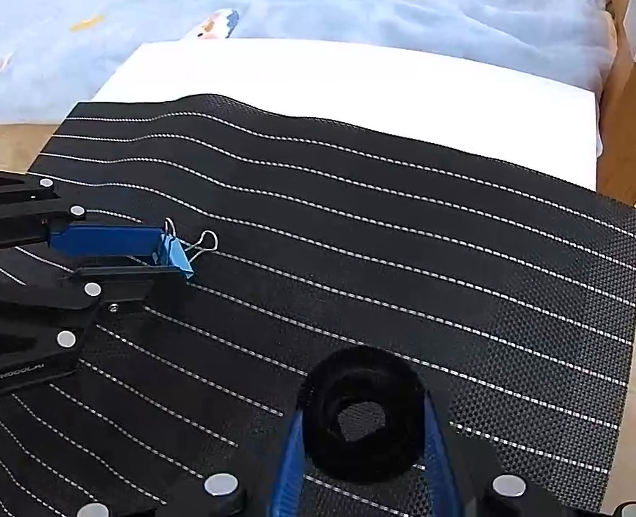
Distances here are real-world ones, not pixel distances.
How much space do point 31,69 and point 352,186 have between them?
67.8 centimetres

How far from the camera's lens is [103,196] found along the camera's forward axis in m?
0.25

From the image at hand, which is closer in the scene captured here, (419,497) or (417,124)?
(419,497)

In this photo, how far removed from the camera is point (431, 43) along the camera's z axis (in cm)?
31.8

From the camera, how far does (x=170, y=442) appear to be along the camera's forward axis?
175mm

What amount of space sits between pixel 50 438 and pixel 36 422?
14 millimetres

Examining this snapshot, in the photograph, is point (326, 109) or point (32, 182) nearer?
point (32, 182)

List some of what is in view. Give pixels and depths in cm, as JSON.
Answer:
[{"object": "striped mat", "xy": [432, 300], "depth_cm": 18.4}, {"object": "white board", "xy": [361, 83], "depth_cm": 26.4}, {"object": "blue binder clip", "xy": [177, 256], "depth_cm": 20.2}]

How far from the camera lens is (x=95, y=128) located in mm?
305

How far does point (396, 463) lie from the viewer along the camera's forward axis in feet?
0.34

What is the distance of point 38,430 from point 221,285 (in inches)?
5.22

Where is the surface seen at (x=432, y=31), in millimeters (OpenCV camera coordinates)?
(92, -196, 325)

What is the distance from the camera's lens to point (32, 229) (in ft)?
0.55

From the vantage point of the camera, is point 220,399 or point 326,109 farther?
point 326,109

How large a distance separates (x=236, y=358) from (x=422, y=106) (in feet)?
0.58

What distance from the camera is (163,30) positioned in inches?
19.28

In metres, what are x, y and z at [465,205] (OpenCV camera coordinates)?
(0.072, -0.027, 0.204)

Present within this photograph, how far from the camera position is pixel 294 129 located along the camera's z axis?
25.1cm
